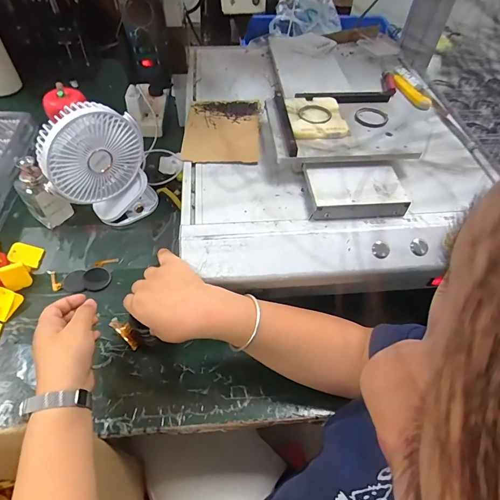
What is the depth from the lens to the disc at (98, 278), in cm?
54.4
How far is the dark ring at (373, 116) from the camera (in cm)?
51.7
